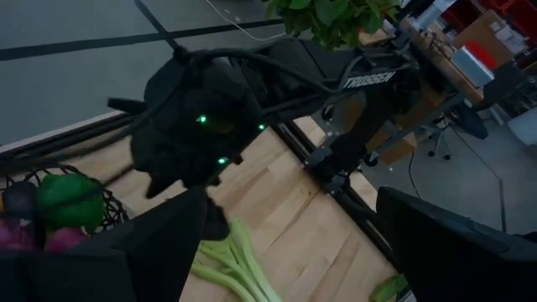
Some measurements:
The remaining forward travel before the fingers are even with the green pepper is 7.4 in.
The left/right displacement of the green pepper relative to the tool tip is 10.3 in to the left.
